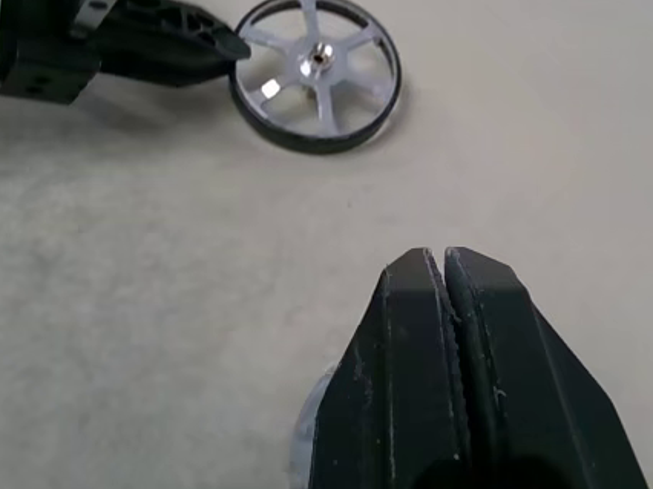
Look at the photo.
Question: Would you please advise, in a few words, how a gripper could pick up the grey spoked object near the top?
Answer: Grip it gently by the rim.

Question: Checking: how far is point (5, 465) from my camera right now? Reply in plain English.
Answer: Point (5, 465) is at a depth of 7.6 inches.

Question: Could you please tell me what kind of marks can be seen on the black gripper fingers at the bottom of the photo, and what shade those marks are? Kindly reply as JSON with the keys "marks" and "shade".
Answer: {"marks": "scratches and scuffs", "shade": "pale"}

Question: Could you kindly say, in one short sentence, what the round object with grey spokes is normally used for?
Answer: It is a wheel, normally used to let something roll along.

